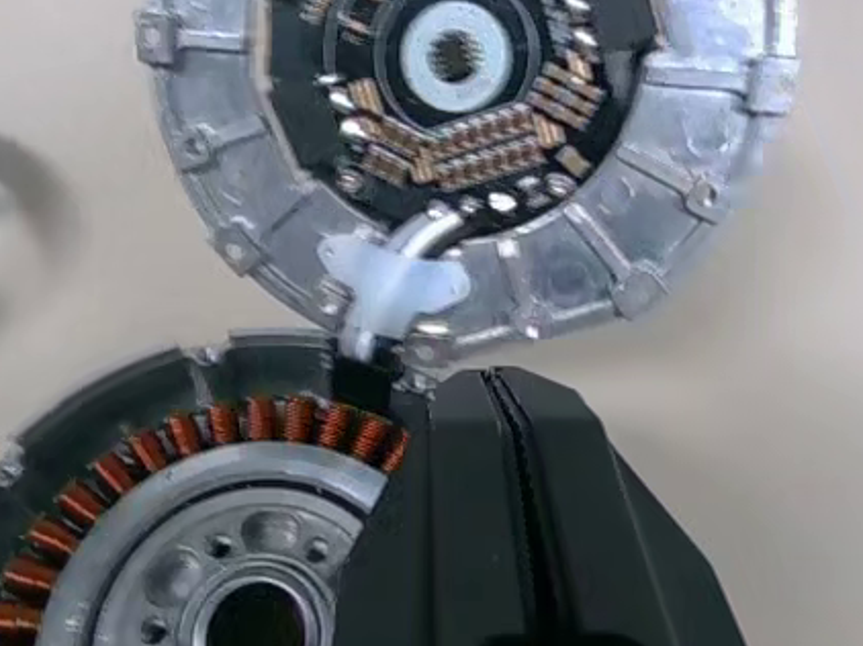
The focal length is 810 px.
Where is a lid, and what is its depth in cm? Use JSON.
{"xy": [473, 60], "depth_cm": 11.9}
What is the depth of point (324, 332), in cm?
13.1
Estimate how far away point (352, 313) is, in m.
0.127
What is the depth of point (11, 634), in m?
0.109
